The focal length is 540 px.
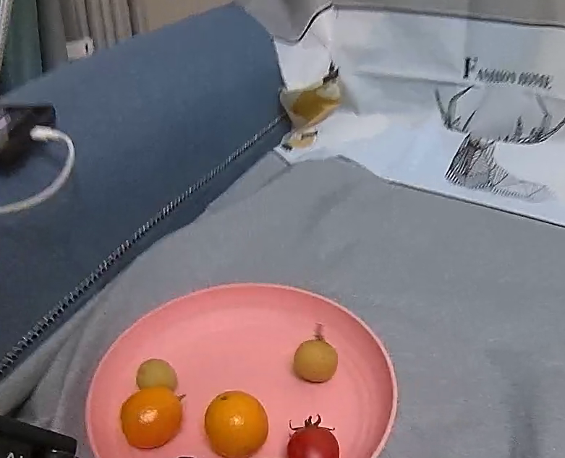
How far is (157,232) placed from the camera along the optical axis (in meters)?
0.499

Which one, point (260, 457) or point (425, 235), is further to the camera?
point (425, 235)

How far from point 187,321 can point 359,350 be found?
0.431ft

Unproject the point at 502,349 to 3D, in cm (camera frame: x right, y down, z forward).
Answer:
(16.3, 8.7, 37.2)

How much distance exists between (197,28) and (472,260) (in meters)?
0.425

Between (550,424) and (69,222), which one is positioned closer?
(550,424)

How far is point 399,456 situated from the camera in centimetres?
30.3

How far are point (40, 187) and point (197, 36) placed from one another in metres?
0.319

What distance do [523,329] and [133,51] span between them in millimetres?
472

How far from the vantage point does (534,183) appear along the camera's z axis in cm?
57.4

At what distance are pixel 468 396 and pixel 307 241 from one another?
21.6cm

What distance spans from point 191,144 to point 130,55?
5.02 inches

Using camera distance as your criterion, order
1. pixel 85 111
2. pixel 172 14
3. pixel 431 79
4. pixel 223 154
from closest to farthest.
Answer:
pixel 85 111 < pixel 223 154 < pixel 431 79 < pixel 172 14

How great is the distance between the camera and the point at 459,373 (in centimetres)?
35.5

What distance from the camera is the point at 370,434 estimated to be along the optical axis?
0.988 ft

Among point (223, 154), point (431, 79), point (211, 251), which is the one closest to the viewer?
point (211, 251)

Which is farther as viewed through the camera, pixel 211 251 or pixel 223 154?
pixel 223 154

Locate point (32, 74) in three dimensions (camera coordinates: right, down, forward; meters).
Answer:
(-0.444, -0.289, 0.862)

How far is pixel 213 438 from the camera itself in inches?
11.84

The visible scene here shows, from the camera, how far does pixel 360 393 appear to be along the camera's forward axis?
0.334 m

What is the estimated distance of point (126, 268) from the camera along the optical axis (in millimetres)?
460

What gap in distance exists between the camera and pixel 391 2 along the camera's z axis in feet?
2.151

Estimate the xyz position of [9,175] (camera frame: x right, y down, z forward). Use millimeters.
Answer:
(-195, -46, 354)
